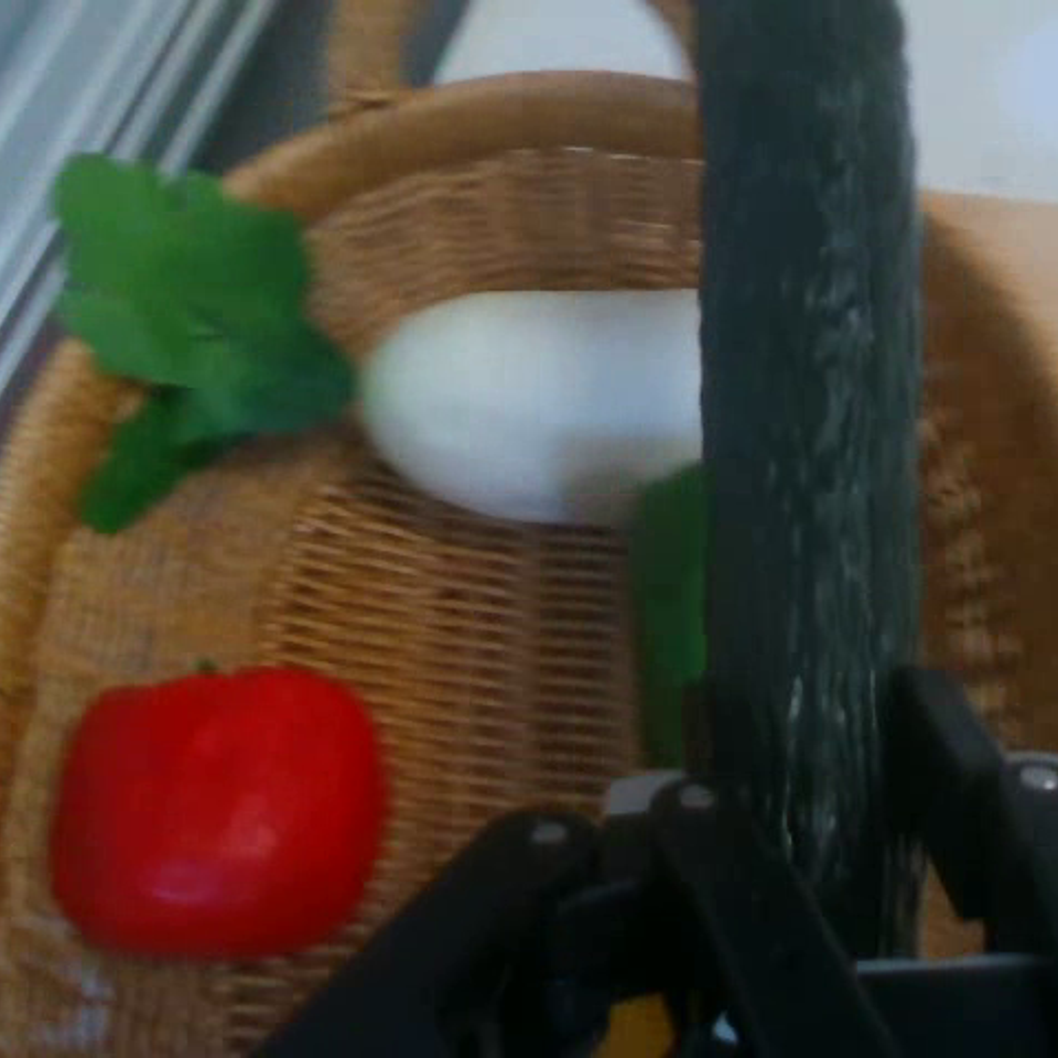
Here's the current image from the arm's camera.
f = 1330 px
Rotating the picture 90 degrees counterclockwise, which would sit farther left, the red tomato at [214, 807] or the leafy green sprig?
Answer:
the leafy green sprig
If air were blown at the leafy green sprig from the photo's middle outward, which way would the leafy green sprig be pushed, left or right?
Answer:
left
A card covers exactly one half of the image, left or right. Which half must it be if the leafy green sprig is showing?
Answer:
right
